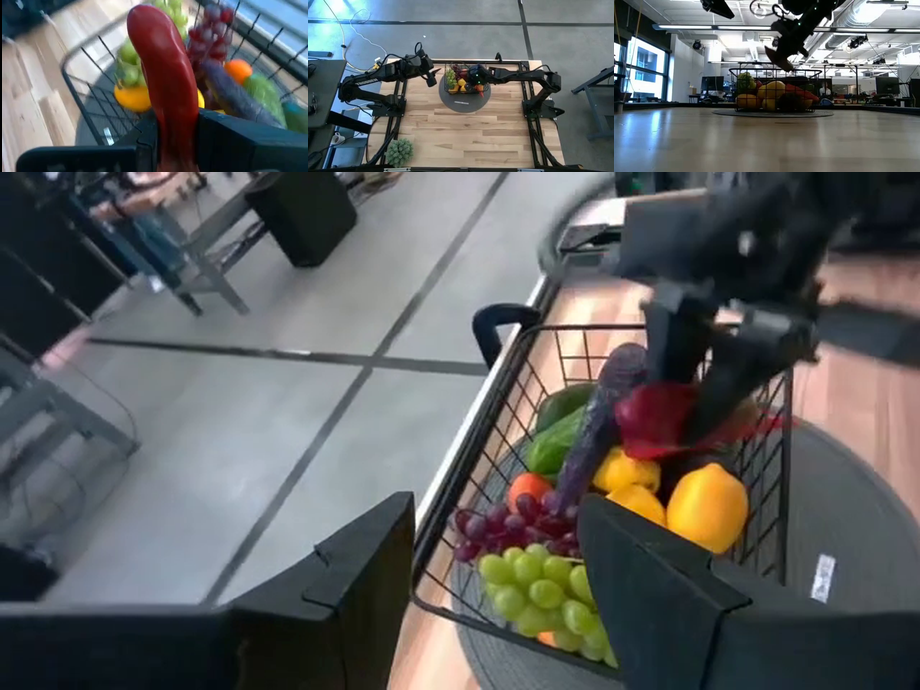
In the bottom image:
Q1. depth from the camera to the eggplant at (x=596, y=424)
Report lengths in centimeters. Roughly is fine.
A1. 36 centimeters

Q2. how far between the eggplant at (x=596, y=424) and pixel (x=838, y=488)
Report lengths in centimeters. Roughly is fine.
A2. 21 centimeters

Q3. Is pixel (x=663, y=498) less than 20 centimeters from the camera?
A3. no

